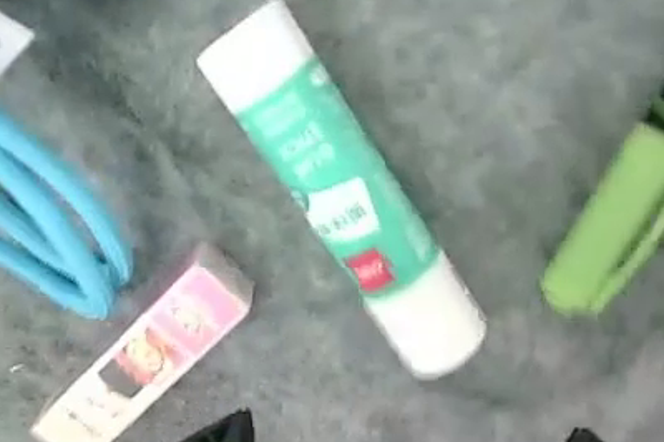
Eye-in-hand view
- check: width of the glue stick at (339, 190) < 3 centimeters?
- Yes.
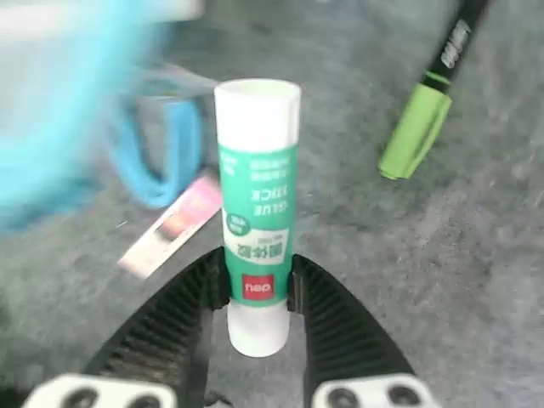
- check: width of the green-and-white glue stick at (257, 205) < 5 centimeters?
- Yes.
